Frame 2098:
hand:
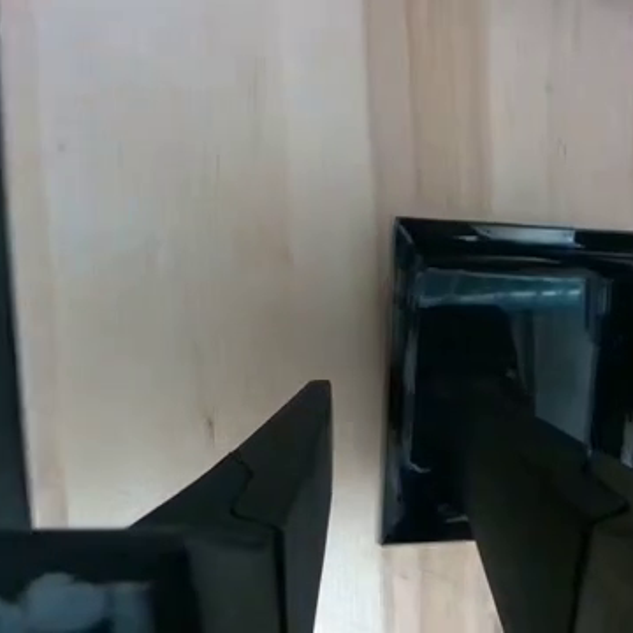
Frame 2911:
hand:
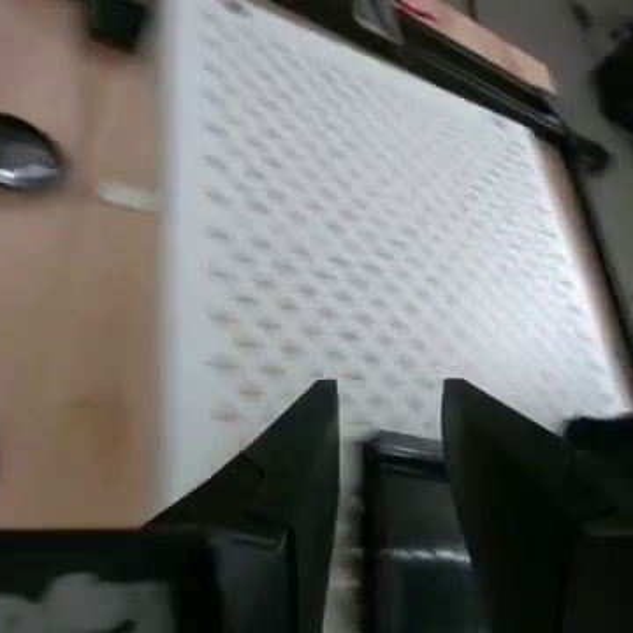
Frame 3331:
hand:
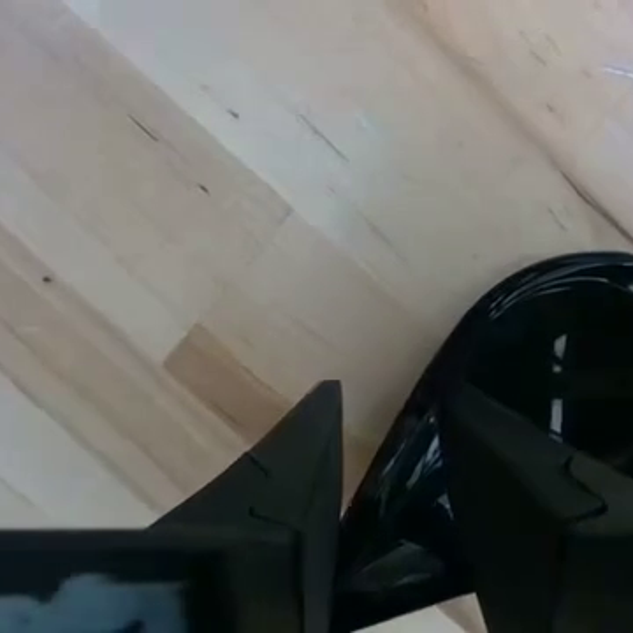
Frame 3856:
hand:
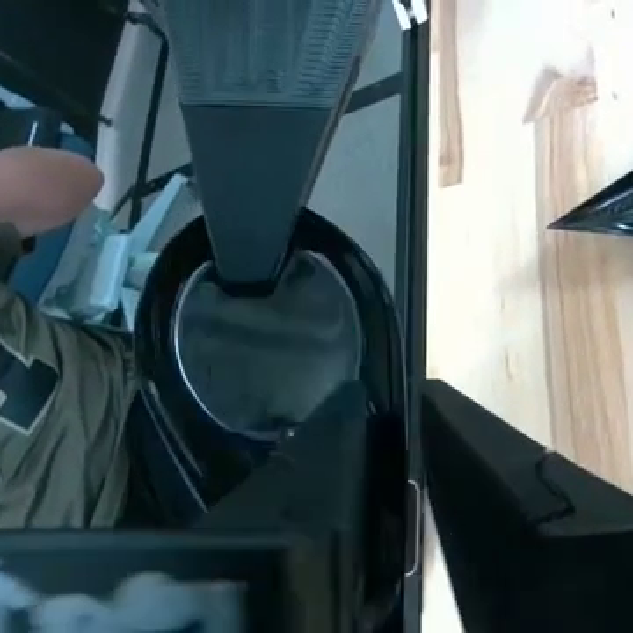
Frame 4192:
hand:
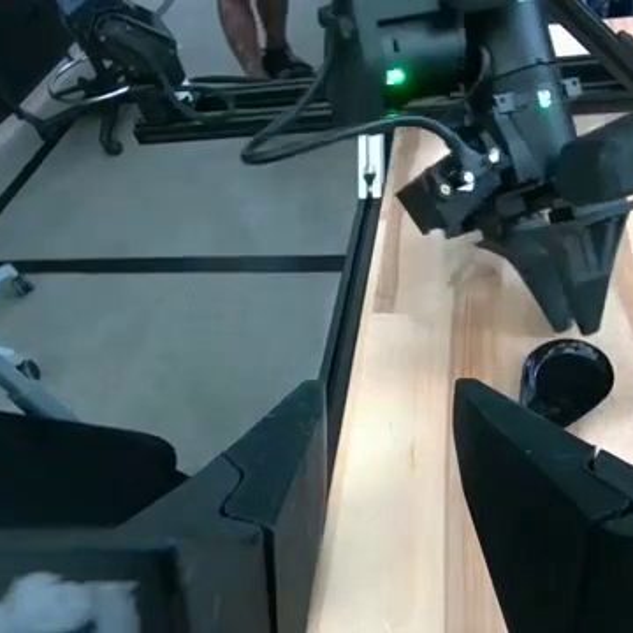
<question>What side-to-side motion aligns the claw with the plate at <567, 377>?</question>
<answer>It's 4.4 inches right.</answer>
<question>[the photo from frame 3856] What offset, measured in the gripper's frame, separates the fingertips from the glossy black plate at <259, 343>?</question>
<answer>Go 1.2 inches left, 0.1 inches up and 1.0 inches forward.</answer>
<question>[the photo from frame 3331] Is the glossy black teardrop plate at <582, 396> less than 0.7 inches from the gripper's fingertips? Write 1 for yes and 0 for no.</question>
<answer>0</answer>
